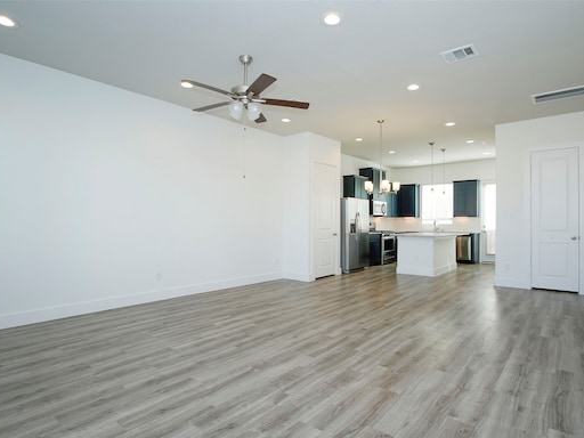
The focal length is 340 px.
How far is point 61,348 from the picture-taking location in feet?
11.0

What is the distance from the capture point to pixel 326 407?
216cm

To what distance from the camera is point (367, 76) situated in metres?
4.16

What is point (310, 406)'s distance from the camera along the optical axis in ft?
7.15

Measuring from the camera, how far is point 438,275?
7197 millimetres

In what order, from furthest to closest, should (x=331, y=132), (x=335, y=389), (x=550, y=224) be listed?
(x=331, y=132)
(x=550, y=224)
(x=335, y=389)

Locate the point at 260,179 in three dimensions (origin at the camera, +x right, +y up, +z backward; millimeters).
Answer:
(-593, 775, -6761)

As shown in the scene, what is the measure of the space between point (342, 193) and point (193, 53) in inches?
220

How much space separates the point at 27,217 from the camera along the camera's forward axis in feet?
13.6

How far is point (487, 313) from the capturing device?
423 cm

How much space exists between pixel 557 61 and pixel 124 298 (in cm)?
614

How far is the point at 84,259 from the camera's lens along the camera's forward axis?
456 centimetres

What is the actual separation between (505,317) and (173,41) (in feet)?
16.2

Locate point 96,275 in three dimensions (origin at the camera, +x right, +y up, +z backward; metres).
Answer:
(-2.53, -0.74, -4.66)

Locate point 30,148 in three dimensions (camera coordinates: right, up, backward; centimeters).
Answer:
(-301, 81, -419)

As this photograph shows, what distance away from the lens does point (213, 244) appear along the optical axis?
19.6 feet

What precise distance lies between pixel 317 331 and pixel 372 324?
0.68 m

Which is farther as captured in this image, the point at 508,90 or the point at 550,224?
the point at 550,224

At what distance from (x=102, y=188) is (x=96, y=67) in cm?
149

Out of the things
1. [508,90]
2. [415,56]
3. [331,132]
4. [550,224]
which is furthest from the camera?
[331,132]

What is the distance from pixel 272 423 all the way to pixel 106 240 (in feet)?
12.2

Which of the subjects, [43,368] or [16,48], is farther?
[16,48]
